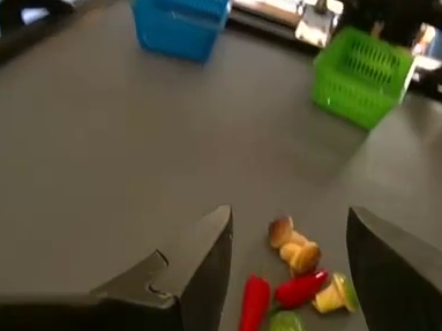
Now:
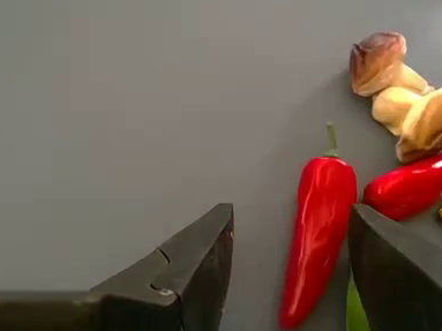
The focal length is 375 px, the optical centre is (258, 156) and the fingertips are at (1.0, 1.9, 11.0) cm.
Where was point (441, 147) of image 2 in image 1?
[309, 271]
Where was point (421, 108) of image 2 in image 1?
[299, 253]
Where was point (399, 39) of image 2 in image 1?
[289, 218]
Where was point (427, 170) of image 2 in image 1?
[305, 282]
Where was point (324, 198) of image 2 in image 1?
[256, 295]
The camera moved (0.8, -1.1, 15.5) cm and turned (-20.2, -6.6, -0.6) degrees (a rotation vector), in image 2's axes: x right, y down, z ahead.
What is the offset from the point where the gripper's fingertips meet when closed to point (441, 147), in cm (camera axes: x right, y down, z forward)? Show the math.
Same point in image 1: (309, 271)
Lens distortion: small
With the camera's turn undone = (309, 271) rotated by (20.2, 6.6, 0.6) degrees = (351, 137)
Shift in x = 351 - 441 = -90 px
Pixels from centre = 351 - 258 = 93 px
Depth = (focal length * move right - pixels from centre * move ahead) / shift = (375 * 0.8 - 93 * 15.5) / (-90) = (300 - 1441.5) / (-90) = -1141.5 / (-90) = 12.7 cm
Right of the camera = (x - centre x) * depth / focal length = (441 - 258) * 12.7 / 375 = 6.2 cm
Down from the camera = (y - centre y) * depth / focal length = (147 - 156) * 12.7 / 375 = -0.3 cm
Offset = (right, down, depth) - fingertips = (6.2, -0.3, 12.7) - (1.0, 1.9, 11.0) = (5.2, -2.2, 1.7) cm
Is that point where the fingertips would close? no
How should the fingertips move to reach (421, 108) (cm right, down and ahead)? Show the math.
Same point in image 1: (299, 253)
Lens distortion: small
With the camera's turn undone = (299, 253) rotated by (20.2, 6.6, 0.6) degrees = (342, 120)
Shift in x = 342 - 421 = -79 px
Pixels from centre = 342 - 258 = 84 px
Depth = (focal length * move right - pixels from centre * move ahead) / shift = (375 * 0.8 - 84 * 15.5) / (-79) = (300 - 1302) / (-79) = -1002 / (-79) = 12.7 cm
Right of the camera = (x - centre x) * depth / focal length = (421 - 258) * 12.7 / 375 = 5.5 cm
Down from the camera = (y - centre y) * depth / focal length = (108 - 156) * 12.7 / 375 = -1.6 cm
Offset = (right, down, depth) - fingertips = (5.5, -1.6, 12.7) - (1.0, 1.9, 11.0) = (4.5, -3.5, 1.7) cm
Is that point where the fingertips would close? no
